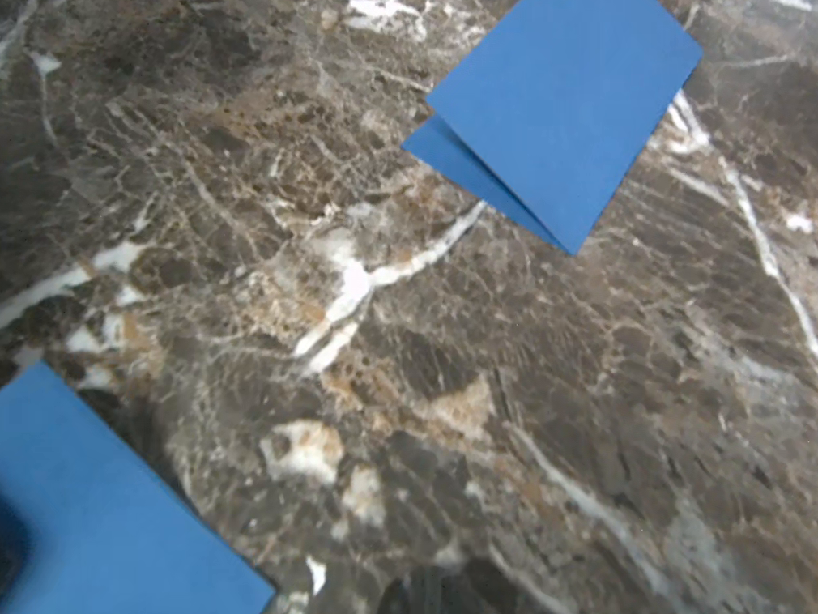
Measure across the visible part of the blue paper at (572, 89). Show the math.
Physical span ≈ 6.3 cm
Endpoints: (488, 35), (648, 138)
Span in the image = √((648 − 488)² + (138 − 35)²) = 190 px
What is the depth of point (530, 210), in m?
0.150
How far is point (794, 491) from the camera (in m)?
0.125
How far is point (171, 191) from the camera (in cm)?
14.8
